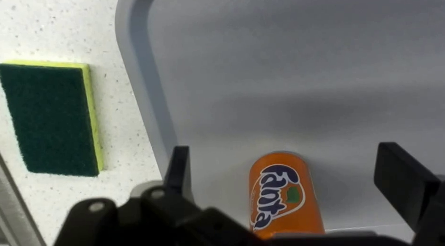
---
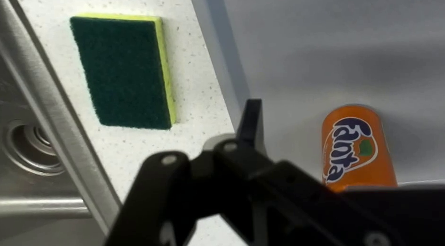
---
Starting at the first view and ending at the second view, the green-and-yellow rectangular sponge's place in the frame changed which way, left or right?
right
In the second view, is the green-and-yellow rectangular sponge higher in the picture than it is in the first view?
yes
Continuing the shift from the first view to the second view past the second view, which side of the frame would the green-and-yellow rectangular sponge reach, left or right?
right
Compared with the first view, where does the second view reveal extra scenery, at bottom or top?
bottom
